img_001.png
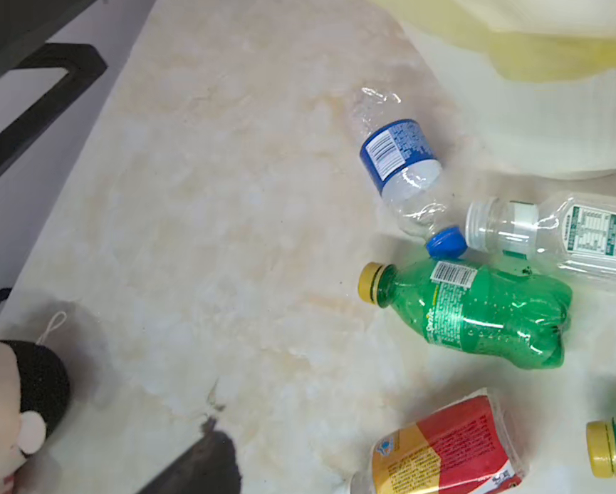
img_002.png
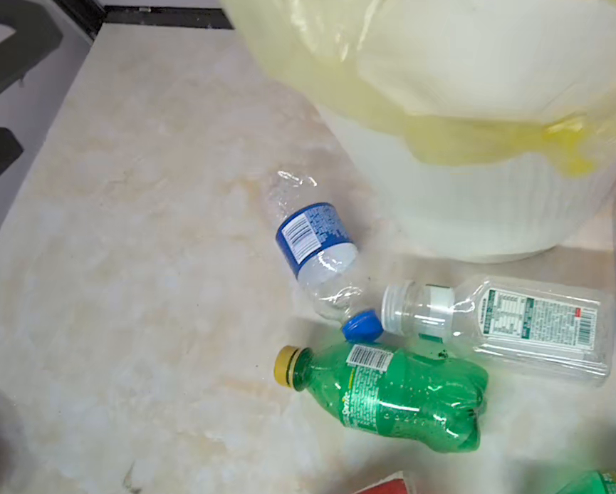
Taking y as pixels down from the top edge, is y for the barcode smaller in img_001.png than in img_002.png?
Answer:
yes
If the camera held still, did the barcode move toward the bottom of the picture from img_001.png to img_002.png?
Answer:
yes
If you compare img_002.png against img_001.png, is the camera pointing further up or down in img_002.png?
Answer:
up
